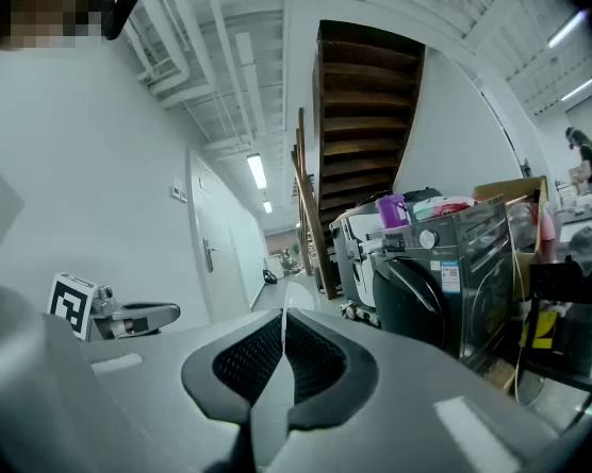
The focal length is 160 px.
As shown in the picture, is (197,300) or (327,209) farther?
(327,209)

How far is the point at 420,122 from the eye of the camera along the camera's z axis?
139.1 cm

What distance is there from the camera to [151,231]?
784 mm

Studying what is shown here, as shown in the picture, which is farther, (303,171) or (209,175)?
(303,171)

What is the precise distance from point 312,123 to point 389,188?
1510mm

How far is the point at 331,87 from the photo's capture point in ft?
3.90

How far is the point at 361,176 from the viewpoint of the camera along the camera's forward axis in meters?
2.15

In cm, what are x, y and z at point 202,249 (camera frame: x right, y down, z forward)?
(-85.9, 12.2, 135.6)

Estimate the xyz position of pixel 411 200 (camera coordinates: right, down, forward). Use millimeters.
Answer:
(1183, -362, 1438)

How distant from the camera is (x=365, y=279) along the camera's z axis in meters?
1.25

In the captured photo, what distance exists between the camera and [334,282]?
2264mm

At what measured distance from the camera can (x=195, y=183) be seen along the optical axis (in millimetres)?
1421

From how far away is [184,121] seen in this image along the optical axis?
1.28 m

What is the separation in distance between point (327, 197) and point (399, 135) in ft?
4.34

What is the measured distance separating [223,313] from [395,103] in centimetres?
287.0

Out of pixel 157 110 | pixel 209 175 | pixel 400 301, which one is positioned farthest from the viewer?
pixel 209 175

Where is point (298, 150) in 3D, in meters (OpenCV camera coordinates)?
(0.046, -1.227, 2.126)

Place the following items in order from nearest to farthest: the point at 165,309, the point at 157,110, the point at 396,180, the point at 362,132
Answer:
the point at 165,309 → the point at 157,110 → the point at 362,132 → the point at 396,180

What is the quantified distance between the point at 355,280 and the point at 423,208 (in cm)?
92.2

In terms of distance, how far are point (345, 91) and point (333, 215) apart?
5.455ft

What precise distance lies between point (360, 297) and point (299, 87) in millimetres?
2080

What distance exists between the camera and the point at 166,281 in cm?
82.8

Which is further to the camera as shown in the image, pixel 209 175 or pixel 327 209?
pixel 327 209
